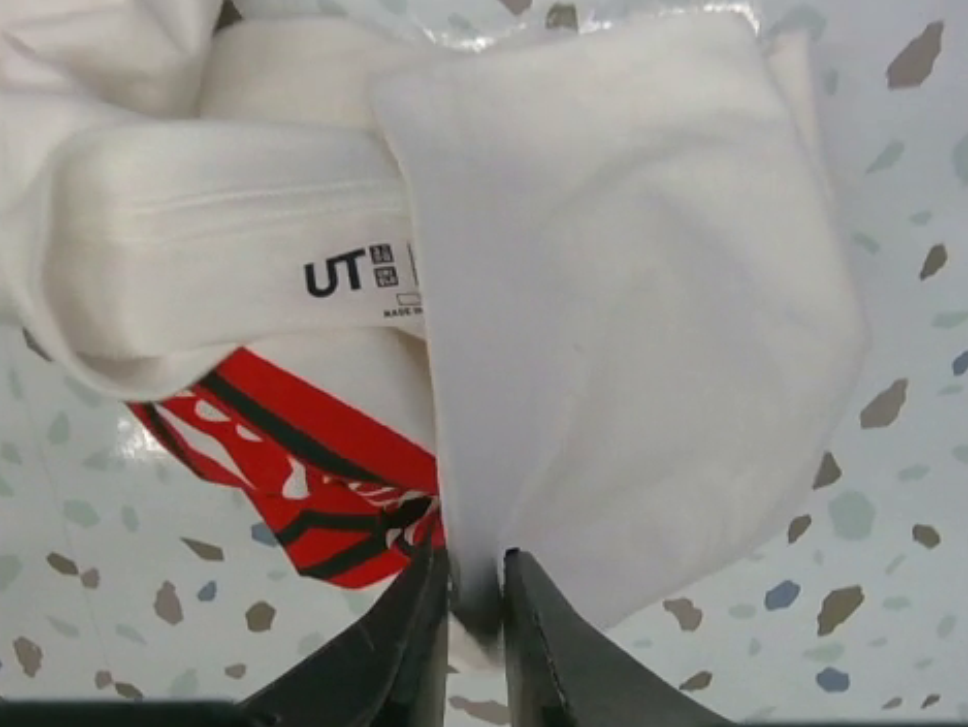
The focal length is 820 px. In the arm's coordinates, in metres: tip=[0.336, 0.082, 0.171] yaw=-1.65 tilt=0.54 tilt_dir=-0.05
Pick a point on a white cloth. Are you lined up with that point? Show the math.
White cloth: at (644, 325)
Going straight down, the gripper lands at: (474, 543)
Gap right in the picture ≈ 0.044 m
Gap up in the picture ≈ 0.031 m
Picture right, in the arm's axes = (cos(yaw), sin(yaw)) = (cos(-1.65), sin(-1.65)) = (-0.079, -0.997)
Picture up, in the arm's axes = (-sin(yaw), cos(yaw)) = (0.997, -0.079)
Move = gap right × picture right + gap up × picture up = 0.044 × (-0.079, -0.997) + 0.031 × (0.997, -0.079) = (0.027, -0.046) m
Goal = tip + move = (0.336, 0.082) + (0.027, -0.046) = (0.363, 0.036) m
Distance to move = √(0.027² + (-0.046)²) = 0.053 m
Lined up (within 0.02 m)? 0.053 ≥ 0.02, so no
